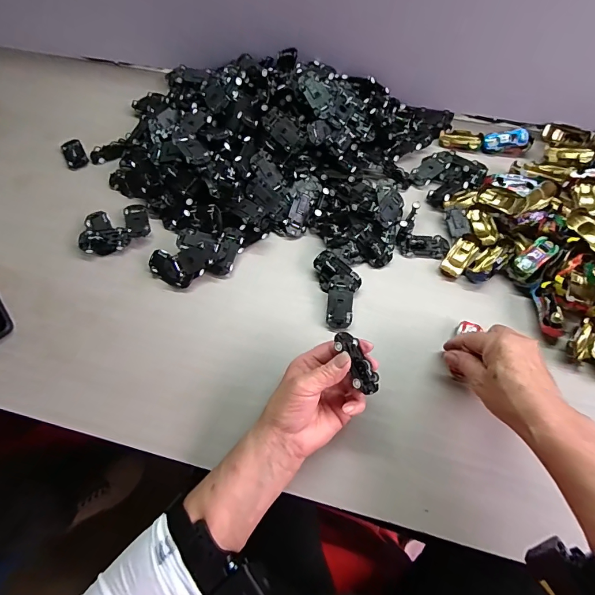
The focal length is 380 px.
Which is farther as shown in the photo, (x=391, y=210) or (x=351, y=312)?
(x=391, y=210)

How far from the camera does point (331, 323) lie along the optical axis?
449 mm

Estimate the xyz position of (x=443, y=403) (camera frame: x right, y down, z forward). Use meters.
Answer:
(0.157, 0.114, 0.412)

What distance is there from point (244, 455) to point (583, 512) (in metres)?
0.264

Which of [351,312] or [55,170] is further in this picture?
[55,170]

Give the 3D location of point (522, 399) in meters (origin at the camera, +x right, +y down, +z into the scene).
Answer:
(0.186, 0.084, 0.319)

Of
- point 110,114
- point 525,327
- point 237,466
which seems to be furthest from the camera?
point 110,114

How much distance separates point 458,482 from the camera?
38.1 cm

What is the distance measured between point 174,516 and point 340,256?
33.1 cm

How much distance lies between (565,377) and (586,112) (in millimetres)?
795

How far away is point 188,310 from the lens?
1.530 ft

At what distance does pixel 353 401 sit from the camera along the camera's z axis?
368mm

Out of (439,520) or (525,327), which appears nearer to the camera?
(439,520)

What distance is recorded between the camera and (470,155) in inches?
22.11

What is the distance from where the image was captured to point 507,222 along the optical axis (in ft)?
1.644

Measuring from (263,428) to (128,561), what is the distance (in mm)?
157

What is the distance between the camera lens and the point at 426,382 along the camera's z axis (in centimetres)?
42.2

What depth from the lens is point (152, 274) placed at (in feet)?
1.584

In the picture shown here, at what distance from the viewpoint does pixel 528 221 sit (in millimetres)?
484

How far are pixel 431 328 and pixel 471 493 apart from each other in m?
0.169

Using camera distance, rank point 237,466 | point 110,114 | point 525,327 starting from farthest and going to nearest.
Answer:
point 110,114, point 525,327, point 237,466

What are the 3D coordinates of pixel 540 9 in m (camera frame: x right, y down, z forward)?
(0.547, -0.649, 0.830)

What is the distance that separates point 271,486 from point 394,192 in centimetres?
39.1
